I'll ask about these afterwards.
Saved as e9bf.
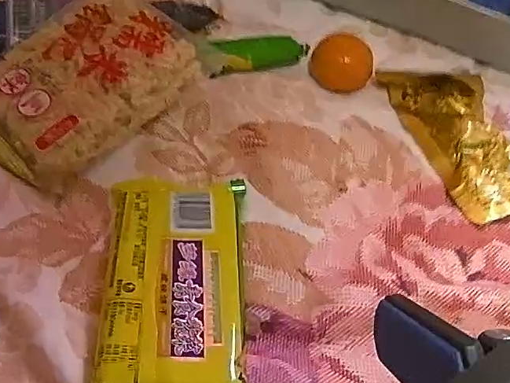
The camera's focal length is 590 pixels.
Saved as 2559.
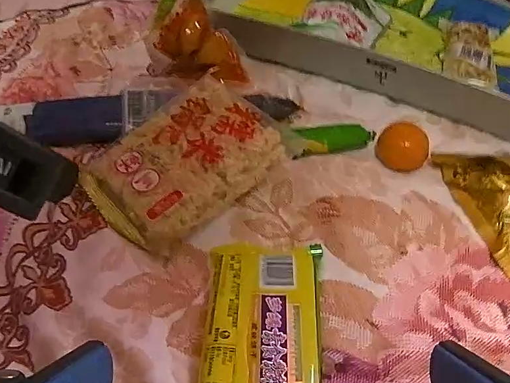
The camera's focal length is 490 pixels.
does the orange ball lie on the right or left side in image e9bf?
Right.
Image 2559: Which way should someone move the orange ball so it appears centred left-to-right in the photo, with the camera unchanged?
Left.
